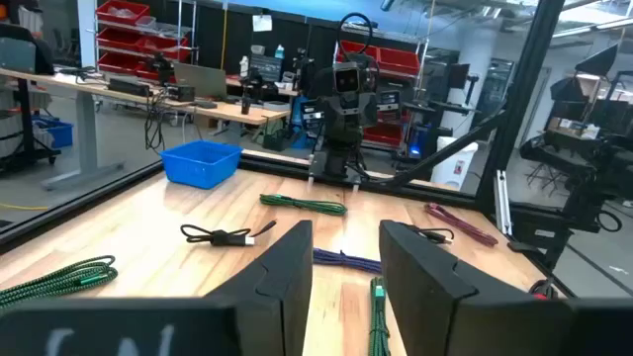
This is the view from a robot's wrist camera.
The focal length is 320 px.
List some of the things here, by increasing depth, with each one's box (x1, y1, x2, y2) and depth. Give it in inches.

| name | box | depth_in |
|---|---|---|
| green braided cable | [369, 277, 390, 356] | 12.9 |
| green braided cable | [0, 255, 118, 311] | 13.1 |
| black cable | [180, 221, 276, 246] | 17.3 |
| purple braided cable | [314, 248, 382, 275] | 17.6 |
| blue plastic bin | [160, 140, 242, 189] | 23.3 |
| green braided cable | [260, 194, 347, 216] | 24.0 |
| dark red braided cable | [425, 203, 498, 247] | 27.0 |
| laptop | [173, 63, 227, 100] | 86.9 |
| blue plastic bin | [32, 115, 73, 148] | 112.2 |
| red plastic bin | [378, 47, 420, 75] | 159.6 |
| red plastic bin | [97, 28, 142, 51] | 160.7 |
| red plastic bin | [98, 52, 139, 75] | 162.7 |
| red plastic bin | [136, 36, 190, 60] | 168.7 |

